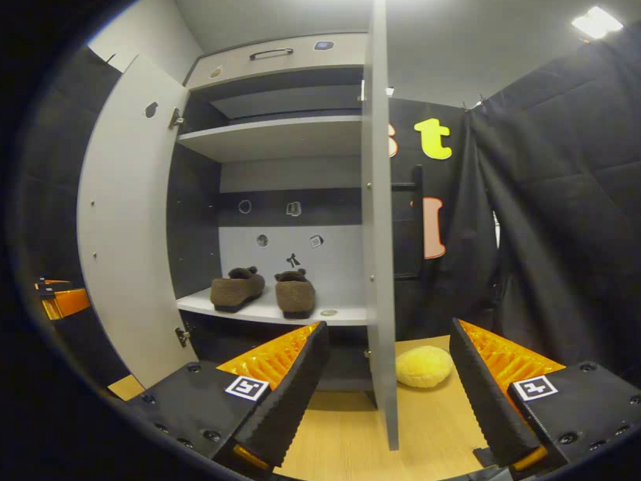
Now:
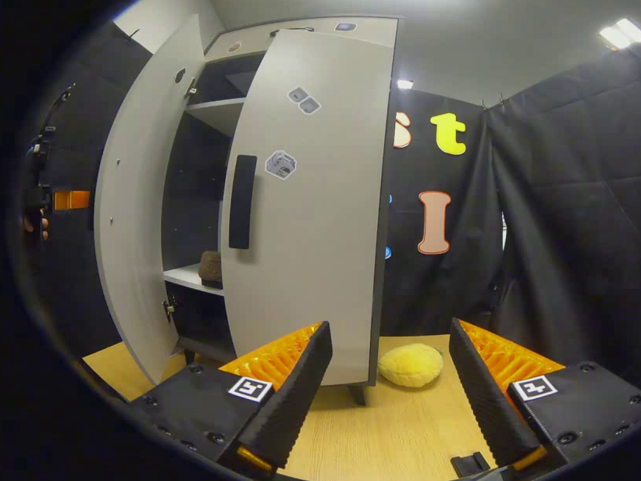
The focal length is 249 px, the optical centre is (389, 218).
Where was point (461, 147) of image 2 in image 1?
[447, 151]
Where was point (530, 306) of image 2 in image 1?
[531, 299]
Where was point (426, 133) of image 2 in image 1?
[412, 141]
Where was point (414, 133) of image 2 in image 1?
[400, 142]
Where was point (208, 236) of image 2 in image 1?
[211, 263]
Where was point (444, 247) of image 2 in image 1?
[441, 250]
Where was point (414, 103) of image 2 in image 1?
[397, 112]
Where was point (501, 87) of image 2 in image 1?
[480, 88]
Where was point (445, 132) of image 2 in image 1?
[430, 138]
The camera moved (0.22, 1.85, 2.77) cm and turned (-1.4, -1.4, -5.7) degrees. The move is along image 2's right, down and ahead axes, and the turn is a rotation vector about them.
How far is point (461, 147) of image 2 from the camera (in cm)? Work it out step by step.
In image 1: (447, 151)
Lens distortion: too large to triangulate
Depth ≈ 114.2 cm
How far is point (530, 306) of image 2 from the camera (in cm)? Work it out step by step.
In image 1: (531, 299)
Lens distortion: too large to triangulate
Depth ≈ 81.8 cm
